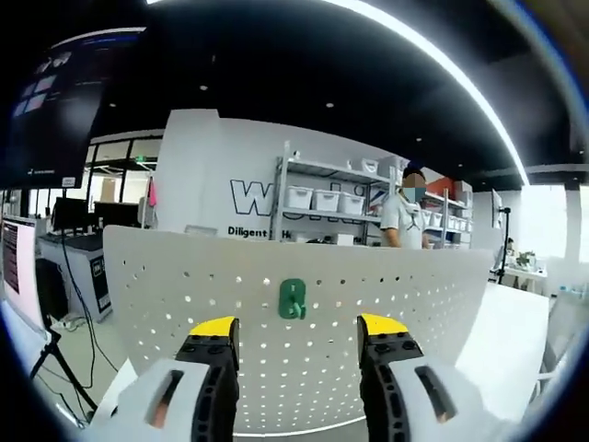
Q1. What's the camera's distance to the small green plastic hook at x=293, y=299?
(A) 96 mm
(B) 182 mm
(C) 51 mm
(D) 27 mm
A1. (B)

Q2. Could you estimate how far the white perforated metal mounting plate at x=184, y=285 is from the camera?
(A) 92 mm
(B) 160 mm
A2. (B)

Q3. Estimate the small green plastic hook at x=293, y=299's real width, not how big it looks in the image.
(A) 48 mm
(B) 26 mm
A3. (B)

